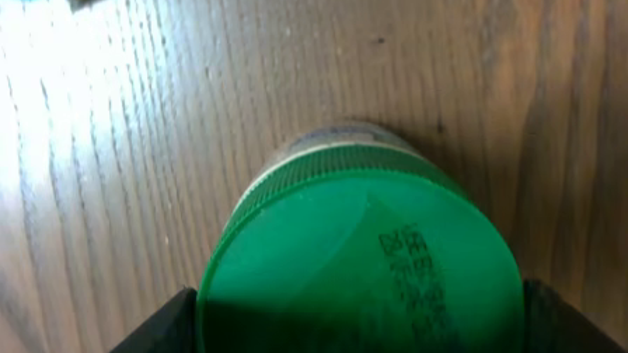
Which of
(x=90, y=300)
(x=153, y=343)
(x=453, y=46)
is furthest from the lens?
(x=90, y=300)

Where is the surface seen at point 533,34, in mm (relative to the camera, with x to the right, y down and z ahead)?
(79, -51, 155)

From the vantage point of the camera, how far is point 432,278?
8.1 centimetres

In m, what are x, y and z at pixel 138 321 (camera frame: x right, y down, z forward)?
(-0.068, 0.056, 0.185)

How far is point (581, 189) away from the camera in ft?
0.546

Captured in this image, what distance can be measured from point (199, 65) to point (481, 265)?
0.121 metres

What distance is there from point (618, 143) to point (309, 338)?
0.480 feet

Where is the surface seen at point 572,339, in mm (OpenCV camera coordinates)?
(43, 27, 73)

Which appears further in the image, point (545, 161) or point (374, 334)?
point (545, 161)

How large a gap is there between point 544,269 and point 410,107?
85mm

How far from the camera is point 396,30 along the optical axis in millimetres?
156

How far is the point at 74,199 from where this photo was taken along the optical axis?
174 mm

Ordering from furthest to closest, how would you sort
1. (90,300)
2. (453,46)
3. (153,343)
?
(90,300) → (453,46) → (153,343)

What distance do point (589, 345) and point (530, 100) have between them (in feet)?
0.366

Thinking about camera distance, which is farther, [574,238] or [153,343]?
[574,238]

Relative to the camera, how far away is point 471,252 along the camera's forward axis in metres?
0.080

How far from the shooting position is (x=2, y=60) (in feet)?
0.538

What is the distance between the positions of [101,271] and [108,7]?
0.097m

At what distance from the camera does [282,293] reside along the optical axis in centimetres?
8.3

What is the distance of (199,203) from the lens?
0.173m

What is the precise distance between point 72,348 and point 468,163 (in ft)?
0.557

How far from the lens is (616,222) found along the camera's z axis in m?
0.169
